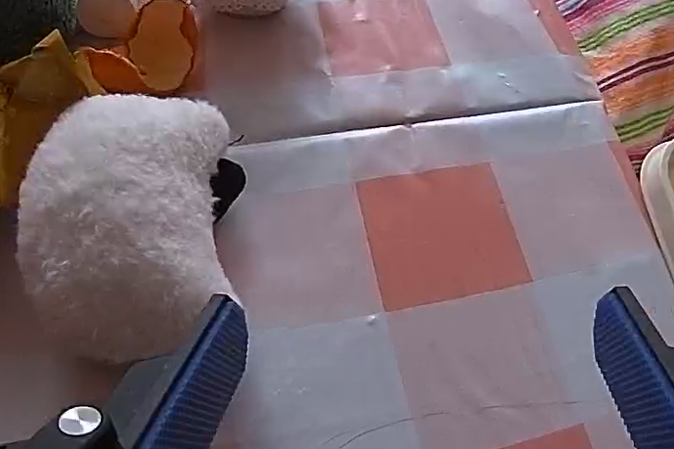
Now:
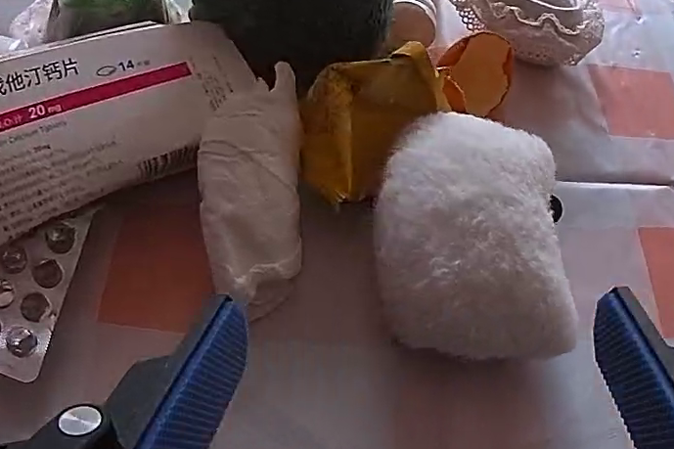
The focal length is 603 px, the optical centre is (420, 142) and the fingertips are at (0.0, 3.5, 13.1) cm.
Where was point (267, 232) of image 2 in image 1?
out of view
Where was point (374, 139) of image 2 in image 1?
[31, 139]
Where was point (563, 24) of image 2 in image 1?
out of view
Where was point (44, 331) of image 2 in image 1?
out of view
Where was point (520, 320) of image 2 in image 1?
[145, 316]
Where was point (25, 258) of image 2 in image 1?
out of view
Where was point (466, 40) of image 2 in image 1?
[141, 10]
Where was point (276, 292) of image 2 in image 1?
out of view
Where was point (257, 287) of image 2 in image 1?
out of view
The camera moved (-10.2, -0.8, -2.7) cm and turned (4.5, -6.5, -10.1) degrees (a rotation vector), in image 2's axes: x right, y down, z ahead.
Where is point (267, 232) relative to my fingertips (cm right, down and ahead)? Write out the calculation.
Same point in image 1: out of view, so can't triangulate
Estimated depth ≈ 20.4 cm
Right of the camera = (x - centre x) × depth / focal length = (267 - 420) × 20.4 / 603 = -5.2 cm
Down from the camera = (y - centre y) × depth / focal length = (232 - 142) × 20.4 / 603 = 3.0 cm
Offset = (right, down, depth) - fingertips = (-5.2, 3.0, 20.4) - (0.0, 3.5, 13.1) = (-5.2, -0.5, 7.3) cm
Between the fingers? no
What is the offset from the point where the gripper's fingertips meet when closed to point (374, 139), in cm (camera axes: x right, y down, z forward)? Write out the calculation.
Same point in image 1: (31, 139)
Lens distortion: too large to triangulate
Estimated depth ≈ 22.8 cm
Right of the camera = (x - centre x) × depth / focal length = (374 - 420) × 22.8 / 603 = -1.7 cm
Down from the camera = (y - centre y) × depth / focal length = (139 - 142) × 22.8 / 603 = -0.1 cm
Offset = (right, down, depth) - fingertips = (-1.7, -0.1, 22.8) - (0.0, 3.5, 13.1) = (-1.7, -3.6, 9.7) cm
Between the fingers? no
